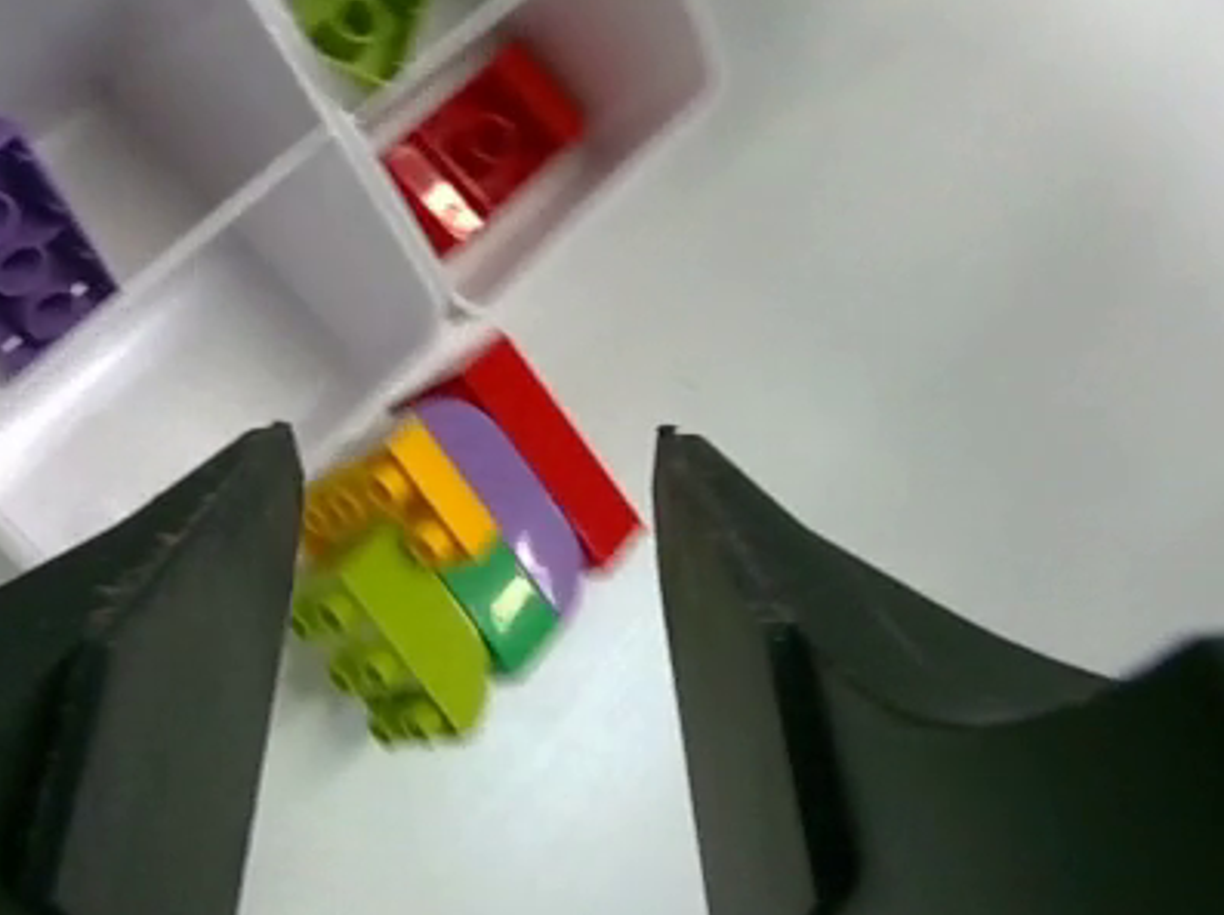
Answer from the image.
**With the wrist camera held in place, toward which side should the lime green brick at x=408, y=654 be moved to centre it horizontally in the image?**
right

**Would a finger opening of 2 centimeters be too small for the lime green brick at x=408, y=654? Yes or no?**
yes

